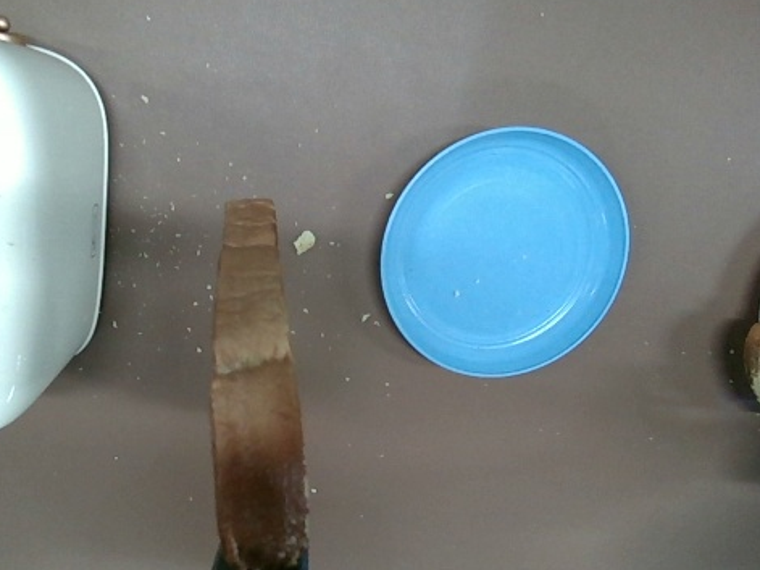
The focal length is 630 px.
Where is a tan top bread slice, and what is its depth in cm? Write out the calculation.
Position in the image: (257, 419)
Endpoints: (212, 391), (296, 386)
Apparent span = √((296 - 212)² + (391 - 386)²) = 84 px
Physical span ≈ 1.8 cm
Depth = focal length · physical span / apparent span = 630 · 1.8 / 84 = 13.5 cm
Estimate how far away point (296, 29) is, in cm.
44.8
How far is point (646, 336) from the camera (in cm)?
54.2
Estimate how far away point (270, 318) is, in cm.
15.6
